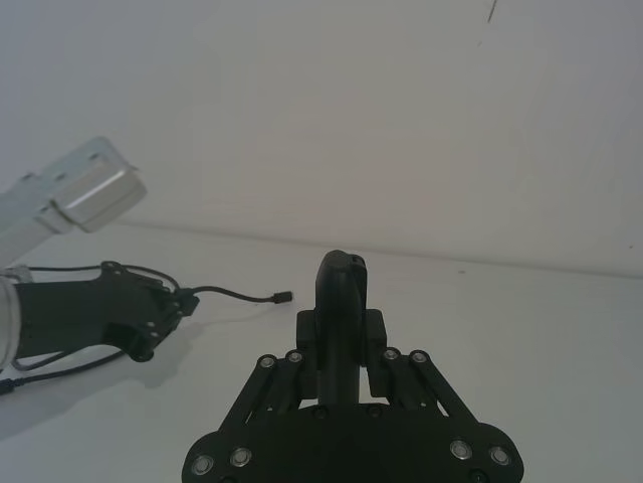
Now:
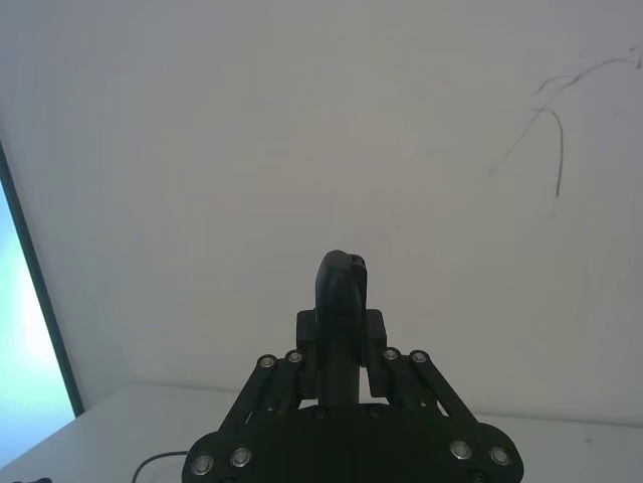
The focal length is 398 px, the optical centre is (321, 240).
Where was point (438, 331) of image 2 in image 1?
[342, 163]
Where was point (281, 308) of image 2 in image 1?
[174, 123]
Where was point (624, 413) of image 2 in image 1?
[494, 254]
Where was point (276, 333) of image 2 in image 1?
[166, 154]
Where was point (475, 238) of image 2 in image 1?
[397, 59]
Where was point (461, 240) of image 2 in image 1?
[382, 59]
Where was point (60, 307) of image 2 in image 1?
out of view
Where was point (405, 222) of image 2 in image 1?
[326, 29]
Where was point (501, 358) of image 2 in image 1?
[399, 196]
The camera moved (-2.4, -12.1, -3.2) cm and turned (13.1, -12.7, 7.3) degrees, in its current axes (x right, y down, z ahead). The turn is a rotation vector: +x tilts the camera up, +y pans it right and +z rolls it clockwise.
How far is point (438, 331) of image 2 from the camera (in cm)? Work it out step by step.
Match in image 1: (342, 163)
Lens distortion: small
Without the rotation = (342, 163) rotated by (-13.1, 12.7, -7.3) degrees = (427, 246)
Parallax in y = 246 − 331 = -85 px
Pixels from centre = 246 − 240 = 6 px
Depth = (focal length × move down − pixels from centre × move ahead) ÷ parallax = (398 × (-12.1) − 6 × (-3.2)) ÷ (-85) = (-4815.8 − (-19.2)) ÷ (-85) = -4796.6 ÷ (-85) = 56.4 cm
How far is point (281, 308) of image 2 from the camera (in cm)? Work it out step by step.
Match in image 1: (174, 123)
Lens distortion: small
Without the rotation = (174, 123) rotated by (-13.1, 12.7, -7.3) degrees = (265, 233)
Parallax in y = 233 − 308 = -75 px
Pixels from centre = 233 − 240 = -7 px
Depth = (focal length × move down − pixels from centre × move ahead) ÷ parallax = (398 × (-12.1) − (-7) × (-3.2)) ÷ (-75) = (-4815.8 − 22.4) ÷ (-75) = -4838.2 ÷ (-75) = 64.5 cm
